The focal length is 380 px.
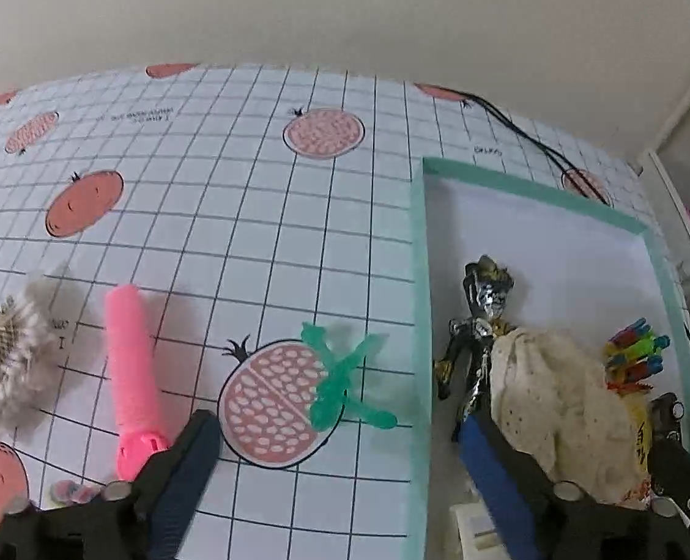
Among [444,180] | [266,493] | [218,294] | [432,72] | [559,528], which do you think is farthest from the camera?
[432,72]

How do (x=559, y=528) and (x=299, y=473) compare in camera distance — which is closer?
(x=559, y=528)

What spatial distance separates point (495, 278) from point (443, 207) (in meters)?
0.073

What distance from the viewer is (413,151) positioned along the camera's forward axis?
0.944 ft

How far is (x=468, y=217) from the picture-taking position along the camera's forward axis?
255 millimetres

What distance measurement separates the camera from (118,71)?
0.319 m

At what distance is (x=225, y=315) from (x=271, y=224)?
6.8 centimetres

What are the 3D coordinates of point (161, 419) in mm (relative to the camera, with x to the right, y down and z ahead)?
(-86, 63, 150)

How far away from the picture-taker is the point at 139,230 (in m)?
0.222

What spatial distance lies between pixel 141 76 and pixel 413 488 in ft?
1.430

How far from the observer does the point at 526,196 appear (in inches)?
10.72

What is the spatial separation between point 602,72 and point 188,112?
1.387ft

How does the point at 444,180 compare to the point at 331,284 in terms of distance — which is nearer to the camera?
the point at 331,284

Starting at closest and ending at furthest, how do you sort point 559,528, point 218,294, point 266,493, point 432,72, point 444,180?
1. point 559,528
2. point 266,493
3. point 218,294
4. point 444,180
5. point 432,72

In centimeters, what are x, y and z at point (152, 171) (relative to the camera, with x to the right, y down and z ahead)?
(-14.4, -8.4, 24.8)

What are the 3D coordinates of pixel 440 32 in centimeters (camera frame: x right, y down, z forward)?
(9.2, -24.0, 29.6)

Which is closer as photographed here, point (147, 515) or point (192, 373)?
point (147, 515)

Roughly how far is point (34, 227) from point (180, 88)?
0.187 m

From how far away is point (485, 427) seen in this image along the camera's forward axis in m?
0.093

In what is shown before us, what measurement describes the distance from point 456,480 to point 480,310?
94 millimetres

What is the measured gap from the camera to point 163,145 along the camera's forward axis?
0.860ft

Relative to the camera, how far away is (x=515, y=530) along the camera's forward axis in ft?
0.211

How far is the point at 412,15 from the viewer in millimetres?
283
